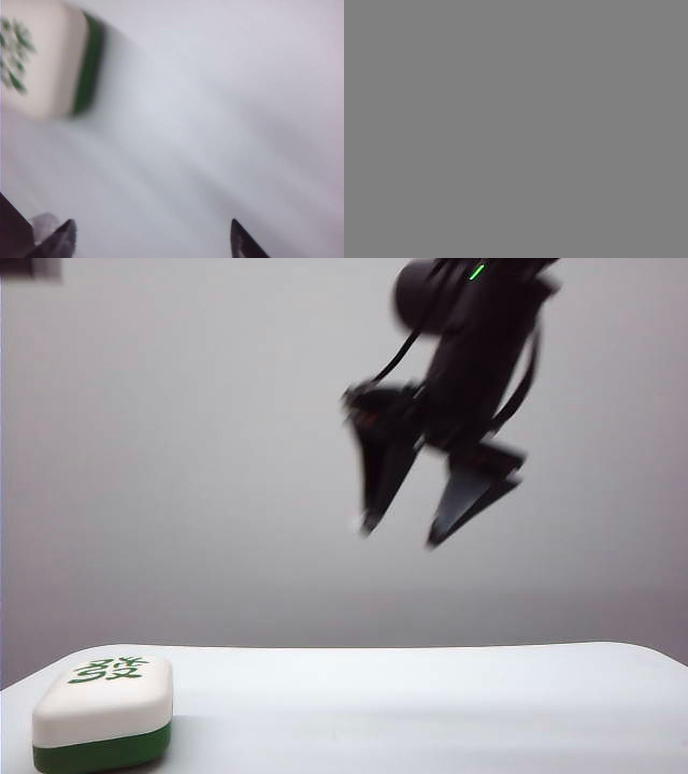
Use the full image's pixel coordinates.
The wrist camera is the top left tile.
Relative to the gripper, the mahjong near column 43, row 59 is on the left.
From the lens, the mahjong near column 43, row 59 is about 19 centimetres away.
